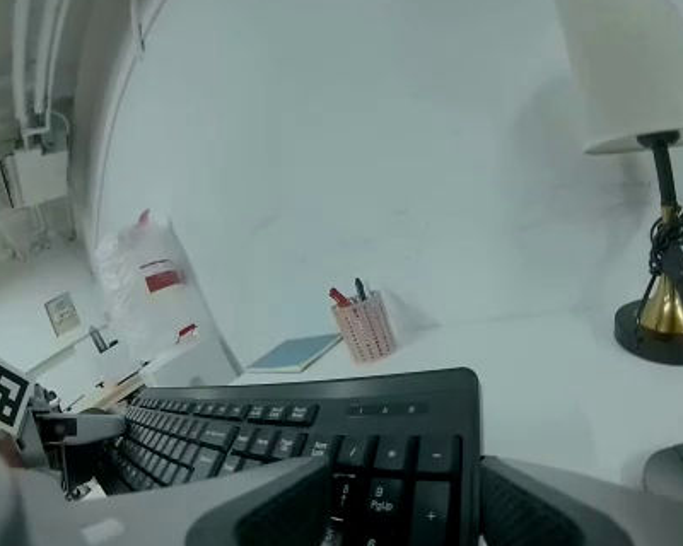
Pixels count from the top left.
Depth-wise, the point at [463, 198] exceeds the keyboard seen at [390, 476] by 27.0 cm.
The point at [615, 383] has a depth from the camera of 13.6 cm.
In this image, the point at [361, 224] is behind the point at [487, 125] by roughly 16.5 cm.
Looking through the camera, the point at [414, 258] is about 42.7 cm away.
